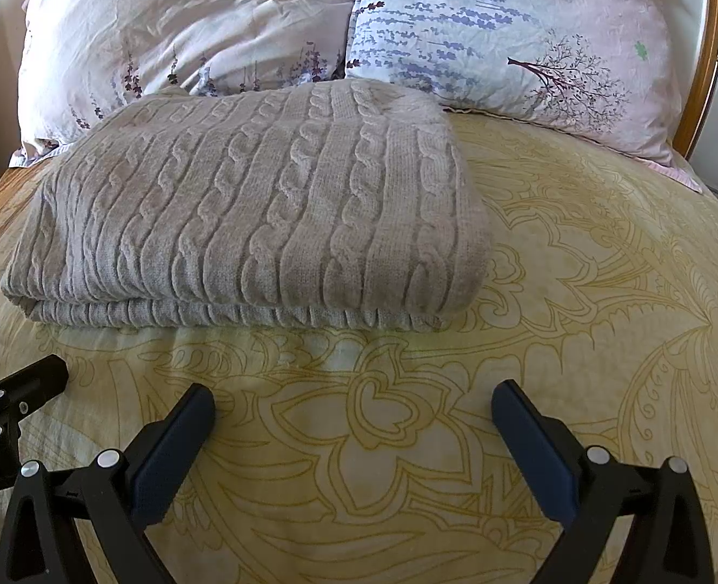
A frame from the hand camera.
Operator: Estimate the real-world distance between the spot at pixel [397, 20] and the spot at pixel [497, 218]. I need it in cm. Round it.
Robot: 22 centimetres
Operator: Please determine whether the spot at pixel [430, 265] is closer to the camera than the spot at pixel [397, 20].
Robot: yes
Operator: is the spot at pixel [520, 220] nearer to camera compared to the spot at pixel [334, 343]
Robot: no
